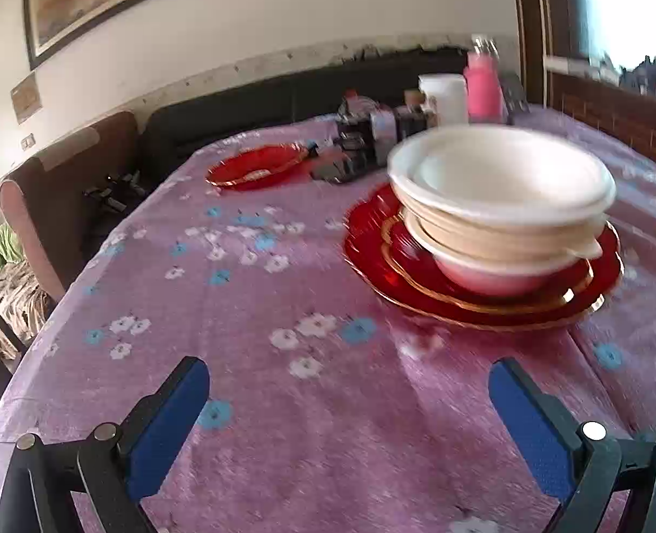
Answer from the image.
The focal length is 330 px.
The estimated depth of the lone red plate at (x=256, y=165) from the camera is 52.9 cm.
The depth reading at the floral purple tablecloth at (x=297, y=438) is 15.9 cm.
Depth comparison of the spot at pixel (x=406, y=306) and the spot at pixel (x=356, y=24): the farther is the spot at pixel (x=356, y=24).
